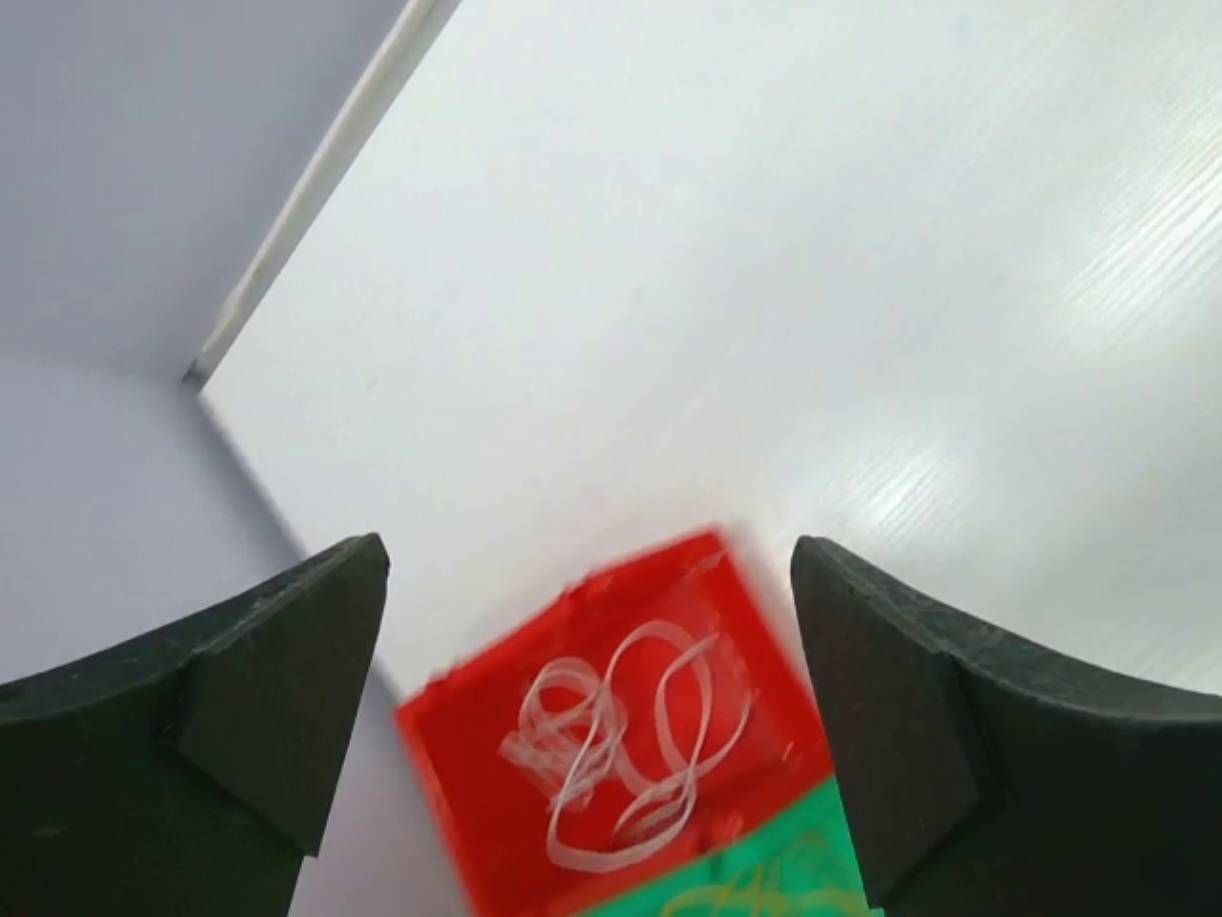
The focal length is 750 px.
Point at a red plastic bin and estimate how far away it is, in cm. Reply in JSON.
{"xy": [489, 807], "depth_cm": 36.7}
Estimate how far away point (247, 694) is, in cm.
9.6
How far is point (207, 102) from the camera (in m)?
0.469
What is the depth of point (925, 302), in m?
0.346
